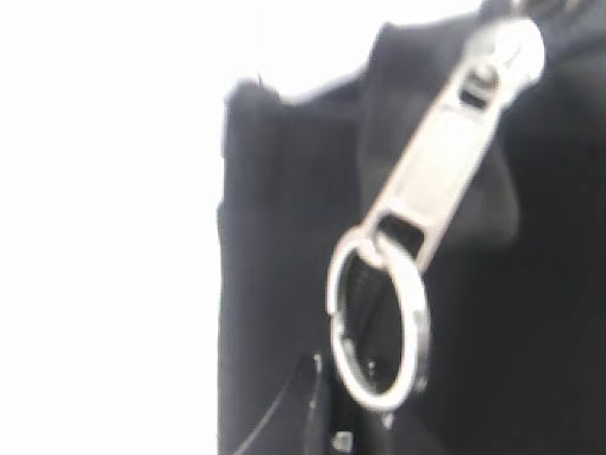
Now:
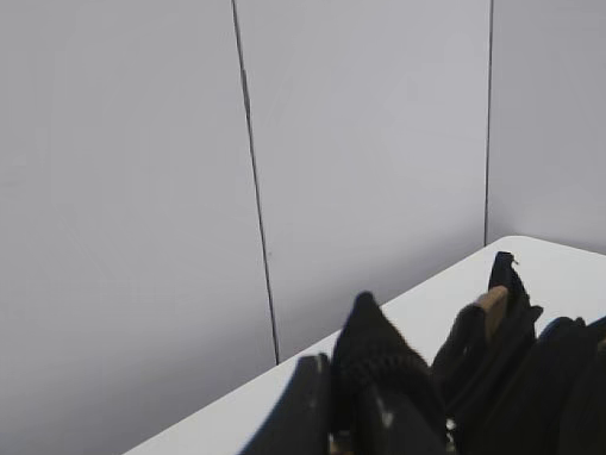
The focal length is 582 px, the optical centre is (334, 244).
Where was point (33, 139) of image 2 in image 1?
out of view
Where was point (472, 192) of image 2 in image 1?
out of view
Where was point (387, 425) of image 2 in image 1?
on the gripper
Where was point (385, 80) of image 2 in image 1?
out of view
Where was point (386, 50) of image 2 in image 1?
out of view
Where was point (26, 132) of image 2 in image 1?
out of view
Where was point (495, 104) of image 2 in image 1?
out of view
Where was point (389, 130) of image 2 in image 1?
out of view
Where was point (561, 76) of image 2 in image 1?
out of view
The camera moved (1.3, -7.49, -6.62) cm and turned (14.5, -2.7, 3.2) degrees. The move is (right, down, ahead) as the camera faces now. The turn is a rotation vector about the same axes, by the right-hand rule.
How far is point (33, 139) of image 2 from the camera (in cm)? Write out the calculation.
Match in image 1: out of view, so can't triangulate
Estimated depth ≈ 42.7 cm
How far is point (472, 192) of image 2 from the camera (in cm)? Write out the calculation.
Match in image 1: out of view, so can't triangulate
Estimated depth ≈ 81.8 cm
